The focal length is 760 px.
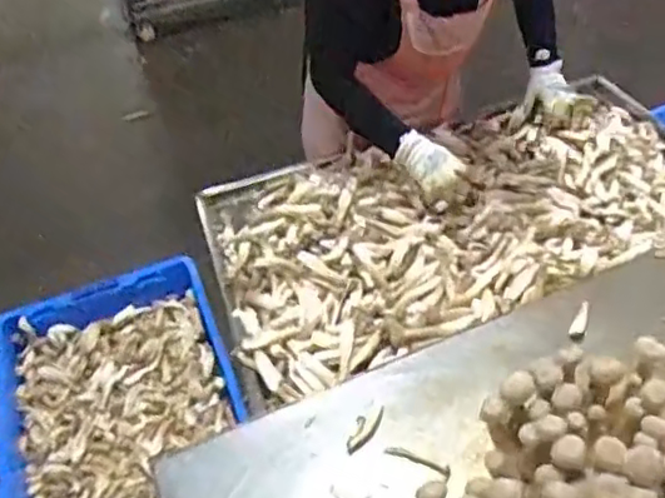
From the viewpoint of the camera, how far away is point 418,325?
114.7 cm

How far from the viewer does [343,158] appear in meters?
1.680

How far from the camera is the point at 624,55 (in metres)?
2.453

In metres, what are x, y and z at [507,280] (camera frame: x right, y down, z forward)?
(0.287, 0.052, 1.231)

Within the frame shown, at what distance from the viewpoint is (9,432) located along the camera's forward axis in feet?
4.586

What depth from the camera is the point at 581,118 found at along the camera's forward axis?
1.632 metres

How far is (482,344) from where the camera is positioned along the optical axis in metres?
1.006

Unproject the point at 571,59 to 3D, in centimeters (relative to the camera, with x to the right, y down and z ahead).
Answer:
(78.4, -62.3, 245.7)

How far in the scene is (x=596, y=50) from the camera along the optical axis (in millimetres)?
2428

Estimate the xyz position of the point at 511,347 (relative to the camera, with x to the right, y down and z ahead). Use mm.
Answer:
(235, 129, 987)

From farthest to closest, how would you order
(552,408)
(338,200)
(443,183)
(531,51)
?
1. (531,51)
2. (338,200)
3. (443,183)
4. (552,408)

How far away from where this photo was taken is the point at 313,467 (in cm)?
95.2

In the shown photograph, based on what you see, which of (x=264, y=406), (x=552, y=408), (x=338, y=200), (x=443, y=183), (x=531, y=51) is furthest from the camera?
(x=531, y=51)

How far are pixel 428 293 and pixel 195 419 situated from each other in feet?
1.627

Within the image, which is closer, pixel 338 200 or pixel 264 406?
pixel 264 406

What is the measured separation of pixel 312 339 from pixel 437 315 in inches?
8.01

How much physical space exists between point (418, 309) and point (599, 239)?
0.360 metres

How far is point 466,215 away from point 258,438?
24.54 inches

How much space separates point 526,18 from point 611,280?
0.785 m

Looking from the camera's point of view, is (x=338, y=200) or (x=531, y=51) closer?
(x=338, y=200)

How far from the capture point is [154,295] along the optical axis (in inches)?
63.96

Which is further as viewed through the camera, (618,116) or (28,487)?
(618,116)

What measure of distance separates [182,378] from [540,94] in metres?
0.971
